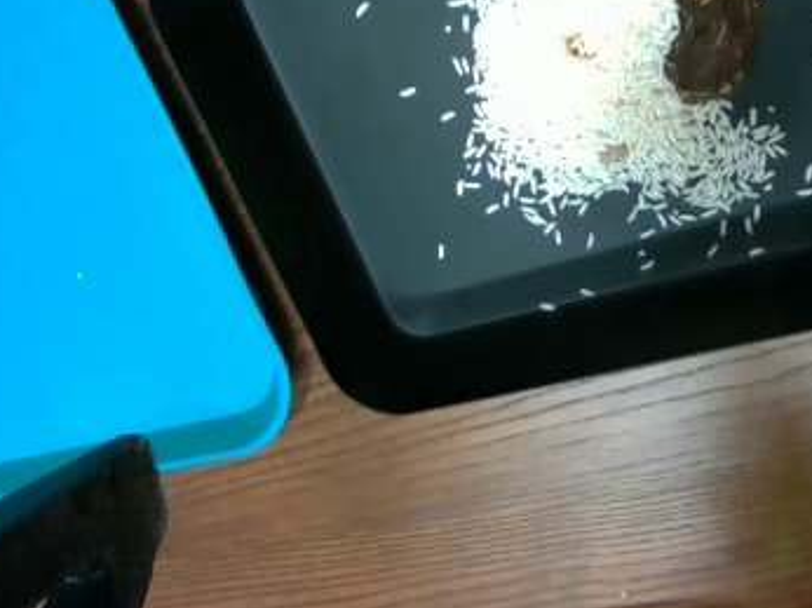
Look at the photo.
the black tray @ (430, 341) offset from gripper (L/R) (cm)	left: 4
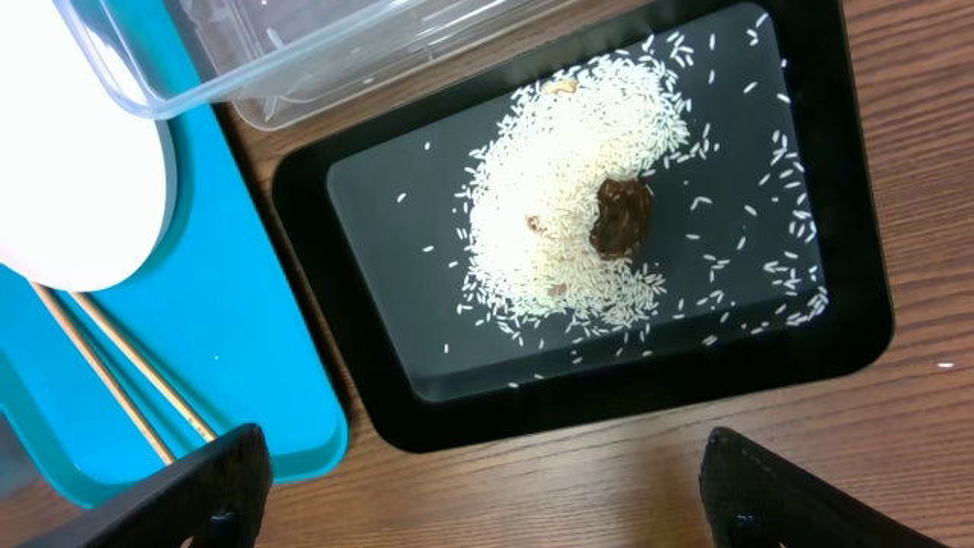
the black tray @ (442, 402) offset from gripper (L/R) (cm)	left: 3
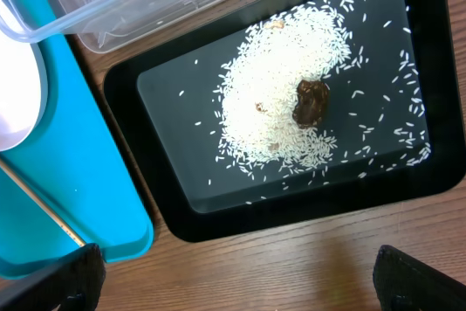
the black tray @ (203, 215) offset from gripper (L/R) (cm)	left: 4
